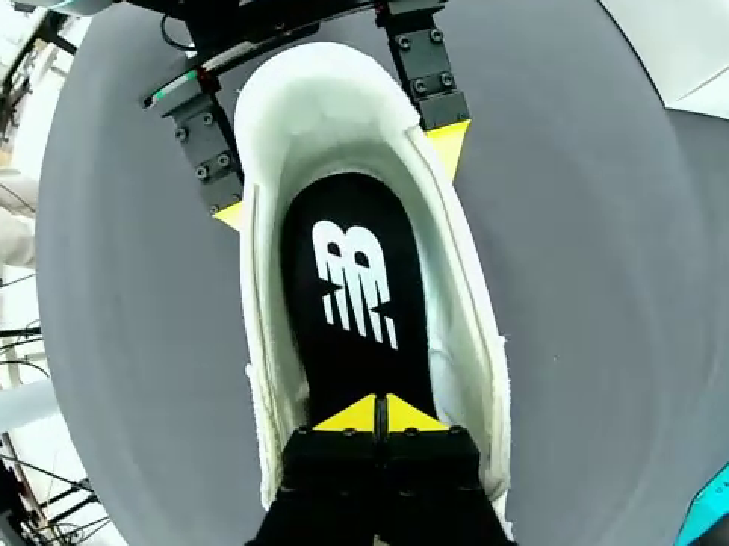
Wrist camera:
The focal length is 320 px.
I'd like the distance from the camera to point column 369, row 194. Give it in cm. No need to be exact. Leave out the unit.
13

From the camera, how far is point column 204, row 390, in cm? No need to be exact. Leave out the unit.
19

the depth at point column 446, row 70, in cm? No need to be exact. Leave out the unit.
11

Do you think point column 566, row 189 or point column 120, row 179 is closer to the camera?
point column 566, row 189

What's the z-distance of point column 607, row 398 from the camera, in cm? No need to be exact. Leave out the unit.
15

